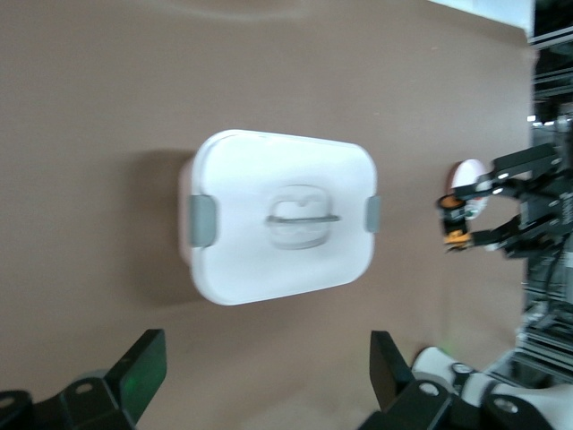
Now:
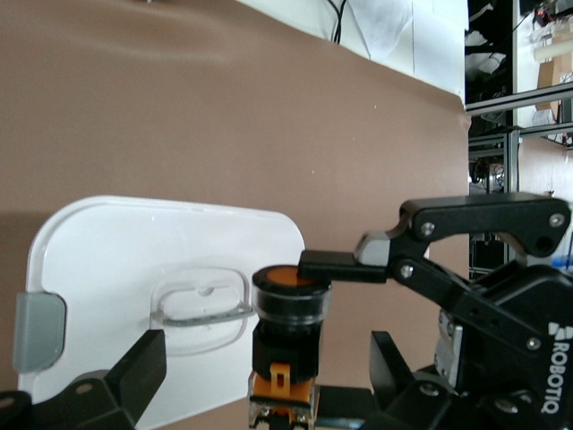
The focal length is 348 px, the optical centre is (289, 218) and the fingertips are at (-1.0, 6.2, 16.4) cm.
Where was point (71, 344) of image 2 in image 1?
[224, 231]
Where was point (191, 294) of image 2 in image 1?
[293, 204]
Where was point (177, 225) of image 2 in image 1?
[282, 151]
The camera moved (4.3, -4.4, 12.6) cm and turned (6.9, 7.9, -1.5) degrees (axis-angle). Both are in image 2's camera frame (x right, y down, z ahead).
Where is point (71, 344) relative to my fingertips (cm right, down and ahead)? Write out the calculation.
In image 1: (224, 231)
Lens distortion: small
Corrected for the turn = (224, 231) rotated by (-6.9, -7.9, 1.5) degrees = (171, 272)
Disparity in x = 171 - 71 = 100 px
Pixels from centre = 171 - 289 = -118 px
Depth = (focal length * move right - pixels from centre * move ahead) / disparity = (348 * 4.3 - (-118) * 12.6) / 100 = (1496.4 - (-1486.8)) / 100 = 2983.2 / 100 = 29.8 cm
Right of the camera ≈ -18.9 cm
Down from the camera ≈ 10.9 cm
Offset = (right, down, depth) - fingertips = (-18.9, 10.9, 29.8) - (-1.0, 6.2, 16.4) = (-17.9, 4.7, 13.4) cm
Would the fingertips close on that exact spot? no
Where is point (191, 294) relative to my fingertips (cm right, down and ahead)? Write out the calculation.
In image 1: (293, 204)
Lens distortion: small
Corrected for the turn = (293, 204) rotated by (-6.9, -7.9, 1.5) degrees = (244, 246)
Disparity in x = 244 - 191 = 53 px
Pixels from centre = 244 - 289 = -45 px
Depth = (focal length * move right - pixels from centre * move ahead) / disparity = (348 * 4.3 - (-45) * 12.6) / 53 = (1496.4 - (-567)) / 53 = 2063.4 / 53 = 38.9 cm
Right of the camera = (x - centre x) * depth / focal length = (191 - 289) * 38.9 / 348 = -11.0 cm
Down from the camera = (y - centre y) * depth / focal length = (294 - 218) * 38.9 / 348 = 8.5 cm
Offset = (right, down, depth) - fingertips = (-11.0, 8.5, 38.9) - (-1.0, 6.2, 16.4) = (-10.0, 2.3, 22.5) cm
Would the fingertips close on that exact spot? no
